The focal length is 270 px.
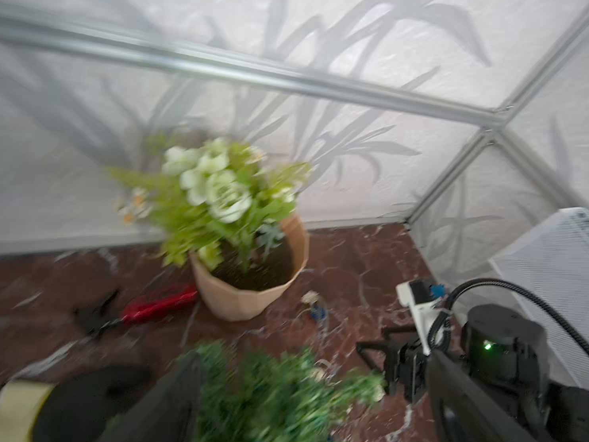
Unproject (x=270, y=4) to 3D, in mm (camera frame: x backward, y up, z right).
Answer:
(-358, 274, -31)

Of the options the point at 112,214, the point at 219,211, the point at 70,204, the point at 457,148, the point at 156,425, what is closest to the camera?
the point at 156,425

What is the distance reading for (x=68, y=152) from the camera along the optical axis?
444 millimetres

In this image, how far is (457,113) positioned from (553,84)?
21.9 centimetres

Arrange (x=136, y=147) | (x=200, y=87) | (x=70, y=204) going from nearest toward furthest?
(x=200, y=87) < (x=136, y=147) < (x=70, y=204)

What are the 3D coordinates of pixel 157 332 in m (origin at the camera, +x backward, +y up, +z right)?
(-0.511, -0.190, -0.247)

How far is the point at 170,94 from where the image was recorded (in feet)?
1.36

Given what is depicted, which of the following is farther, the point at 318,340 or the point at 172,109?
the point at 318,340

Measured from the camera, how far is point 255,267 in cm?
50.6

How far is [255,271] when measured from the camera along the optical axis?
50.1 cm

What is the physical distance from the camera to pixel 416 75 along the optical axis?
1.650 feet

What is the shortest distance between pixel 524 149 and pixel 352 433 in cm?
70.4

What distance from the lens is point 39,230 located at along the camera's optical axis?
548 millimetres

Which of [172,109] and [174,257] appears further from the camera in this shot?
[172,109]

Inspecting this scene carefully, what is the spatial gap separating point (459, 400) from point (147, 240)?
0.65 meters

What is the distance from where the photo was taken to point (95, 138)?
0.44 meters

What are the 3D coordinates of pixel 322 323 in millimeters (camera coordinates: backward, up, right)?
(-609, -217, 66)

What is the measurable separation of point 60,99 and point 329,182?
0.51 metres

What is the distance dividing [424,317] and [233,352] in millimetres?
355

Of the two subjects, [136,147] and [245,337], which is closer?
[136,147]

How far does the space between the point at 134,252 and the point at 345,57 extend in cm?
54.5

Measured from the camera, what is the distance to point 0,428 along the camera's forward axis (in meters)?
0.39

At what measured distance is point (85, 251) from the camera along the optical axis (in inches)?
21.99
